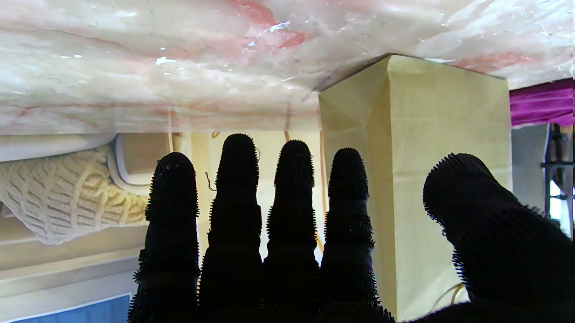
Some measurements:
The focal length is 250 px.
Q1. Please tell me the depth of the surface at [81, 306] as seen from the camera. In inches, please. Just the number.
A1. 15.2

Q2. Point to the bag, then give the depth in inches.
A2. [431, 148], 9.1 in

